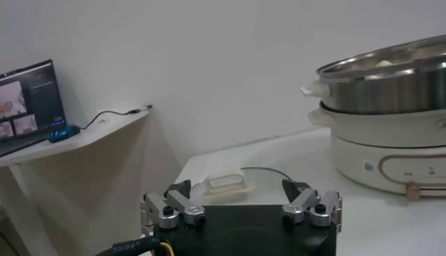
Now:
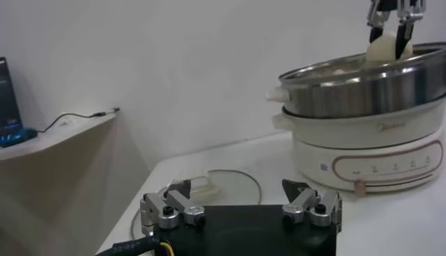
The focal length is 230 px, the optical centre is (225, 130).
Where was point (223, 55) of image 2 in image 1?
[254, 50]
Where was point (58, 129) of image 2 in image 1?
[97, 126]
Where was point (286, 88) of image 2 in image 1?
[325, 82]
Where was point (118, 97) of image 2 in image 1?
[151, 94]
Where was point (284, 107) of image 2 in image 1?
[322, 102]
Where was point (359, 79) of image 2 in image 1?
[412, 71]
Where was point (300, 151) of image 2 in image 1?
[339, 149]
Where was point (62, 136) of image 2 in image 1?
[101, 132]
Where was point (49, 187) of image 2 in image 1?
[89, 180]
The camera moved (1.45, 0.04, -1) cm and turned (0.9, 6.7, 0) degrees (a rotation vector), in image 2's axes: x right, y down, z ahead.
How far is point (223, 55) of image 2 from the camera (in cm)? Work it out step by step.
Match in image 1: (254, 50)
Lens distortion: small
Without the rotation = (254, 50) rotated by (-0.9, -6.7, 0) degrees = (227, 55)
Disparity in x = 227 - 223 = 4 px, too small to triangulate
Depth: about 75.3 cm
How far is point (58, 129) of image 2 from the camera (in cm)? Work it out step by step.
Match in image 1: (97, 126)
Lens distortion: small
Without the rotation = (97, 126) rotated by (-0.9, -6.7, 0) degrees = (59, 129)
Disparity in x = 59 - 58 = 1 px, too small to triangulate
Depth: about 65.5 cm
